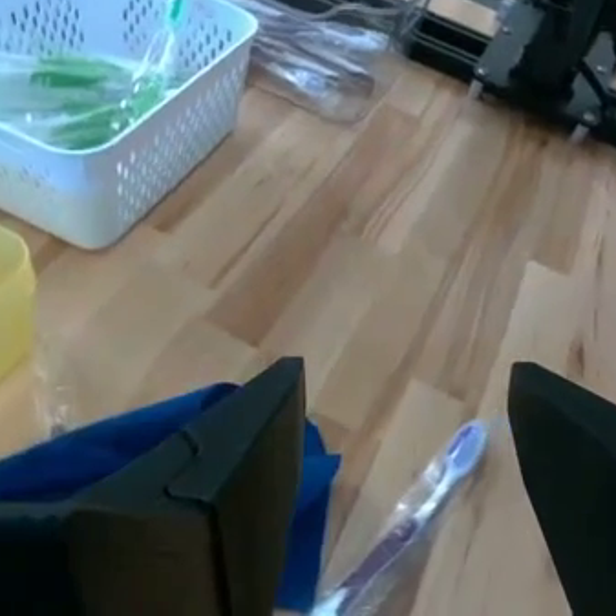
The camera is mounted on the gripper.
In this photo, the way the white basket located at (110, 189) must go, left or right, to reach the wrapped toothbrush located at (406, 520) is right.
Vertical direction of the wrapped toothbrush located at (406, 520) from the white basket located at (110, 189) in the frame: down
